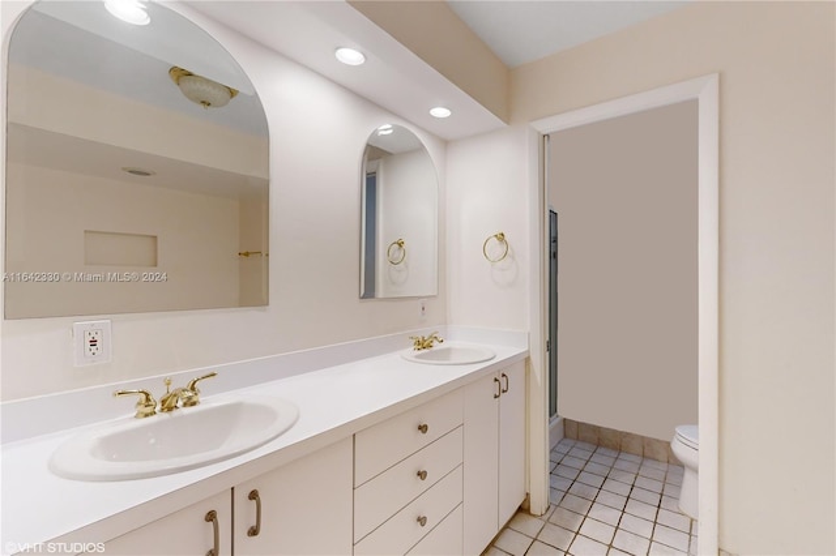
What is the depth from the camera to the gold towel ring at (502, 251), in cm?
211.3
